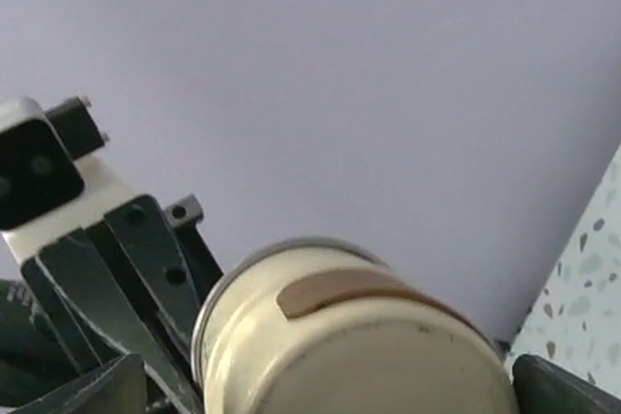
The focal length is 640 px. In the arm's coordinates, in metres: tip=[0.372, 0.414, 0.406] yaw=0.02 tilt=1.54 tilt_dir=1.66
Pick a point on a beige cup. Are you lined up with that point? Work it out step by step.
Beige cup: at (362, 413)
Going straight down, the gripper lands at: (327, 369)
Error right in the picture ≈ 0.019 m
Error up in the picture ≈ -0.019 m
Picture right, in the arm's axes = (cos(yaw), sin(yaw)) = (cos(0.02), sin(0.02)) = (1.000, 0.020)
Picture up, in the arm's axes = (-sin(yaw), cos(yaw)) = (-0.020, 1.000)
Move = error right × picture right + error up × picture up = 0.019 × (1.000, 0.020) + (-0.019) × (-0.020, 1.000) = (0.019, -0.019) m
New position = tip + move = (0.372, 0.414) + (0.019, -0.019) = (0.391, 0.395) m
Length of the move = √(0.019² + (-0.019)²) = 0.027 m
Lined up (within 0.02 m)? 0.027 ≥ 0.02, so no
